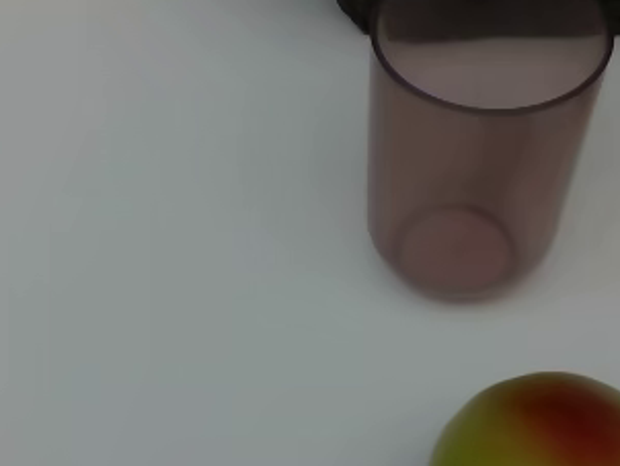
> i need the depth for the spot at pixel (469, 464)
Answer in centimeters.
About 28.9 centimeters from the camera.
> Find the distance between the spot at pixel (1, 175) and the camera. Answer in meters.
About 0.400 meters from the camera.
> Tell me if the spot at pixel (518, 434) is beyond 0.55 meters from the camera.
Nope
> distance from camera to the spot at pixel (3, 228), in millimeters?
387 millimeters or so.
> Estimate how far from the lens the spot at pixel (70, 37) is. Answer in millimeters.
It's roughly 439 millimeters from the lens.
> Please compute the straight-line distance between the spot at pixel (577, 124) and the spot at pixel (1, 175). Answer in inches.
Somewhere around 7.3 inches.
